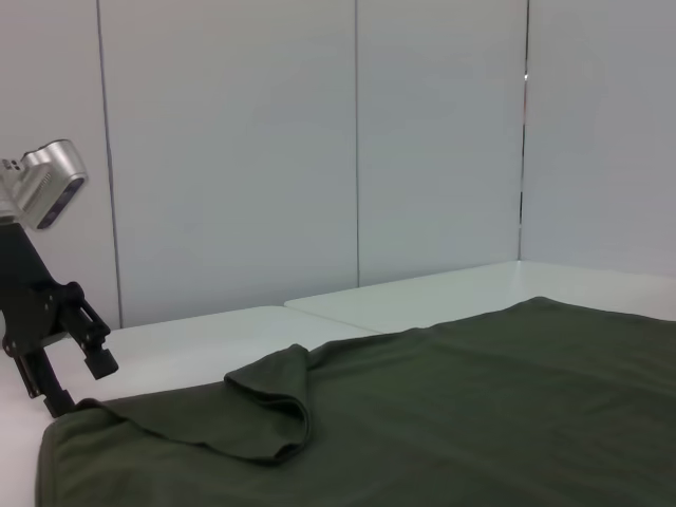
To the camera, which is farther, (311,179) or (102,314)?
(311,179)

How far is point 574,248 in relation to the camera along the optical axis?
4.086 feet

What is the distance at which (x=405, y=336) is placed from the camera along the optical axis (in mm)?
744

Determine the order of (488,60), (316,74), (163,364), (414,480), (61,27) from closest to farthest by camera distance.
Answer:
(414,480), (163,364), (61,27), (316,74), (488,60)

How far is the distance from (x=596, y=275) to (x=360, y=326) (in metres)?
0.56

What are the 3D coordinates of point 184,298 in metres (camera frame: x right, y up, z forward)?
(-0.234, -0.064, 0.937)

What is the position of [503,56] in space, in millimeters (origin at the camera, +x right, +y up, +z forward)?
(306, 382, 1242)

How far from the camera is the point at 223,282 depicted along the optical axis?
96.9cm

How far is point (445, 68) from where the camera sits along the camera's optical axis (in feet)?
3.84

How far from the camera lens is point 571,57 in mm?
1195

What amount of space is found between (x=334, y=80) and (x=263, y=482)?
76.6cm

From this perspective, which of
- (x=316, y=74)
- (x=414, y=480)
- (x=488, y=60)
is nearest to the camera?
(x=414, y=480)

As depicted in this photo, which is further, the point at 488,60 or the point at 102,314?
the point at 488,60

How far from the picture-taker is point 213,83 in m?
0.93

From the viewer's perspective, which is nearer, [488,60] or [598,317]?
[598,317]

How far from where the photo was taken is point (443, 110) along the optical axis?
1.18 m

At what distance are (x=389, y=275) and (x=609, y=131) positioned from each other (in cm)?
47.2

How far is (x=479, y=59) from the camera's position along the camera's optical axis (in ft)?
3.97

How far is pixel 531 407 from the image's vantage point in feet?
1.71

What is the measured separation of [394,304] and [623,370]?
1.234 ft

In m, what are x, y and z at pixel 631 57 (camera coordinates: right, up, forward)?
(0.492, 0.339, 1.109)

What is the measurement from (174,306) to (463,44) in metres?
0.70

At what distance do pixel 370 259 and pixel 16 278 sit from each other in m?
0.67
